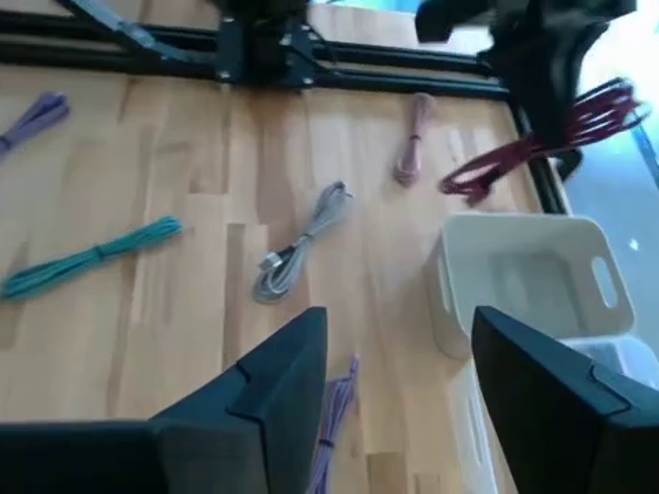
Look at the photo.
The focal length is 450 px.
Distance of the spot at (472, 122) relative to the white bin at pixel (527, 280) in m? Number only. 0.254
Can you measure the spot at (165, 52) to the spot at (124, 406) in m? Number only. 0.424
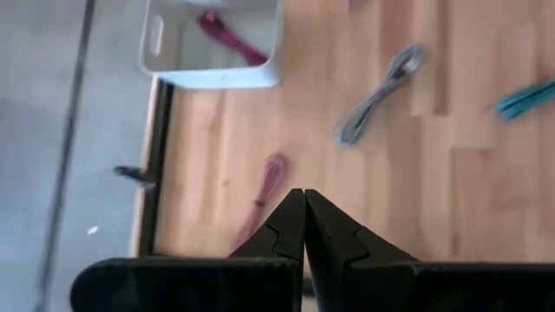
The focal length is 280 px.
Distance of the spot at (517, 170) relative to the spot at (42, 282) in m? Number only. 2.153
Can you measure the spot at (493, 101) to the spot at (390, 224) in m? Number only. 0.196
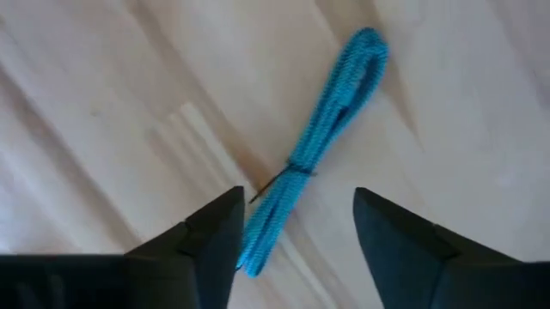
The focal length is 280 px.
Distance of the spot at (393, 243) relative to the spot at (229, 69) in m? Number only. 0.136
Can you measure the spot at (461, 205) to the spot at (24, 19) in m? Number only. 0.300
